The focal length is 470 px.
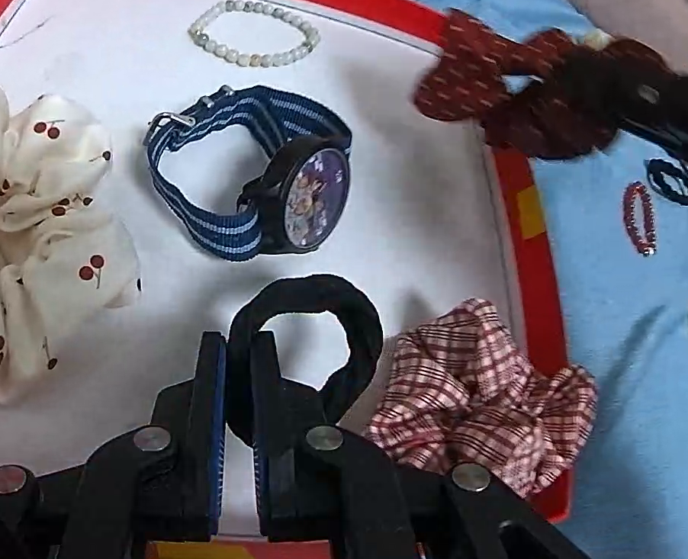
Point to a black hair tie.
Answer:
(350, 317)

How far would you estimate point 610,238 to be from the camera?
0.282 meters

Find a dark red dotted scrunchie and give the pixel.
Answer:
[510, 88]

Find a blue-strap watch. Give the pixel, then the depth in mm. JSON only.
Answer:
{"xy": [266, 180], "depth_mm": 139}

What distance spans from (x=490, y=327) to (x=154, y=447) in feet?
0.380

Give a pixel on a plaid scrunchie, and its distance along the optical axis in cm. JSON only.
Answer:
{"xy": [480, 393], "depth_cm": 14.8}

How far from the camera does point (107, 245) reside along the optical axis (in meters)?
0.114

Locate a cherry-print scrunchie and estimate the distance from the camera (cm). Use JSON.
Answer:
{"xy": [7, 233], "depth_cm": 10.6}

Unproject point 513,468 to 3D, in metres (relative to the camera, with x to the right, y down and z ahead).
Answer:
(0.055, 0.059, 0.133)

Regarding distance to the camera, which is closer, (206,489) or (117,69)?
(206,489)

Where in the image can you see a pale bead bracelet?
[255,43]

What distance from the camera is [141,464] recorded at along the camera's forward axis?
69 mm

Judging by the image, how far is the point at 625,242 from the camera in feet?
0.957

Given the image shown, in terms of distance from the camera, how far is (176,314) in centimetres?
14.1

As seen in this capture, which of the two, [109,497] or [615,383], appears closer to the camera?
[109,497]

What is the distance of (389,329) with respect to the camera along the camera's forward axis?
174 millimetres

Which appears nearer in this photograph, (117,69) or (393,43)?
(117,69)

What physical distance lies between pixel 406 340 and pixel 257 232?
0.219 ft

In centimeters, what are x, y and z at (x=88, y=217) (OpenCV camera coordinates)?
(-7.1, -1.6, 11.6)

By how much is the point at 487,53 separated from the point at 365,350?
11.8cm

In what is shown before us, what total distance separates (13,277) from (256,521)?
102mm

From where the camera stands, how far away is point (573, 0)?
50.2cm

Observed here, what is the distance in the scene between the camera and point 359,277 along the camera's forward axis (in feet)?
0.578
